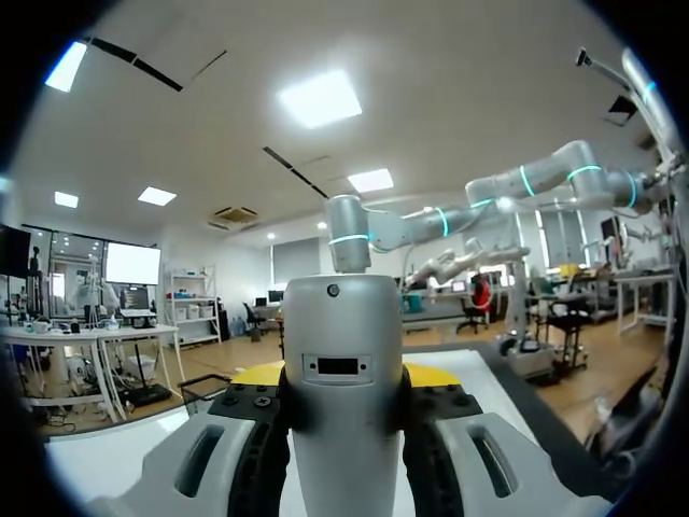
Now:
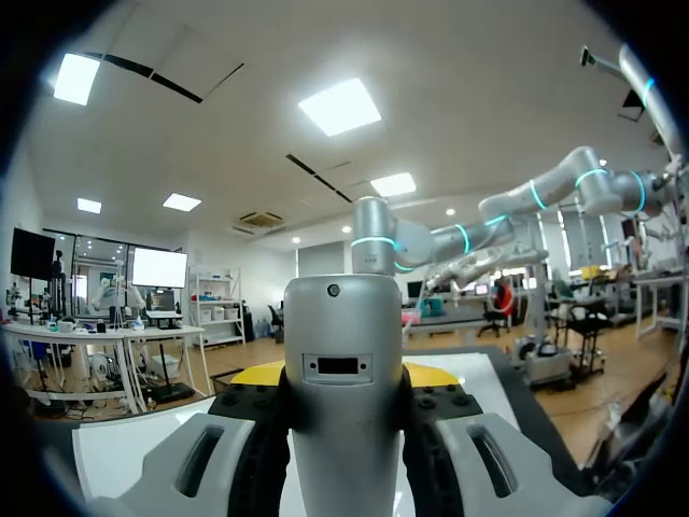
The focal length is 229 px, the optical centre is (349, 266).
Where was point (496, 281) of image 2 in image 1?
[473, 278]
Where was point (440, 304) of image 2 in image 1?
[419, 300]
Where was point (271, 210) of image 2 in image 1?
[247, 205]
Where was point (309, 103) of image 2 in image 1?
[290, 94]
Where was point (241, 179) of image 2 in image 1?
[217, 172]
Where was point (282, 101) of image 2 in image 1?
[264, 92]
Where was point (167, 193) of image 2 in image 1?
[143, 187]
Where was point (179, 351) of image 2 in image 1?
[154, 351]
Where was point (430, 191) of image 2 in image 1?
[405, 188]
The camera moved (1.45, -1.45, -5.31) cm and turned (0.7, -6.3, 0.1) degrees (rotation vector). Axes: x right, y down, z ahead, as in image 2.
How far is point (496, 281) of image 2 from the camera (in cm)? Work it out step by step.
In image 1: (473, 278)
Lens distortion: too large to triangulate
Estimated depth: about 383.3 cm
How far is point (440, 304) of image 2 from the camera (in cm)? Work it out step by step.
In image 1: (419, 300)
Lens distortion: small
Corrected for the turn = (419, 300) rotated by (-0.7, 6.3, -0.1) degrees = (448, 304)
Disparity in x = 448 - 440 = 8 px, too small to triangulate
Estimated depth: about 191.5 cm
